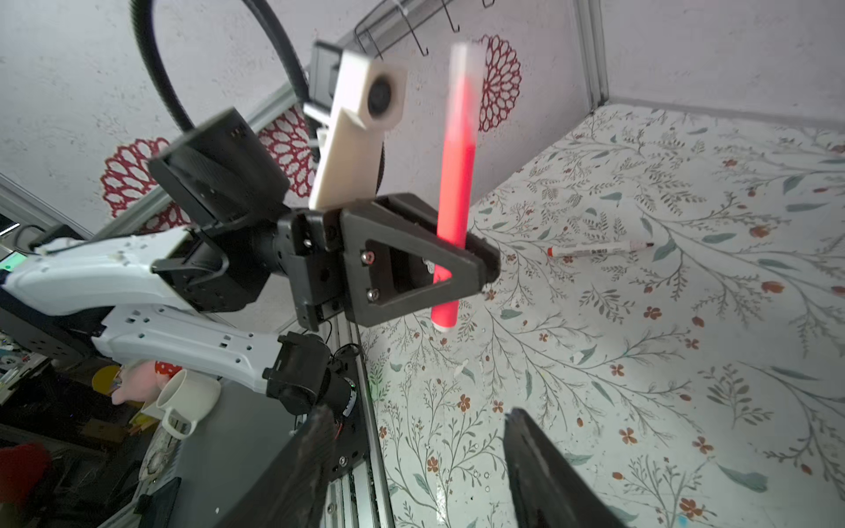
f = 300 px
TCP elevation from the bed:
28.7 cm.
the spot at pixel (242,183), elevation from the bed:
34.7 cm.
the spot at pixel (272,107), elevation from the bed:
36.0 cm.
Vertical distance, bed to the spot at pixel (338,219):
31.4 cm.
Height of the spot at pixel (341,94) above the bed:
35.6 cm.
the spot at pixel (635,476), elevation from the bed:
0.0 cm.
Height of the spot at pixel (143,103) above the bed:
46.6 cm.
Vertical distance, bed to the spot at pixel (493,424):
0.0 cm.
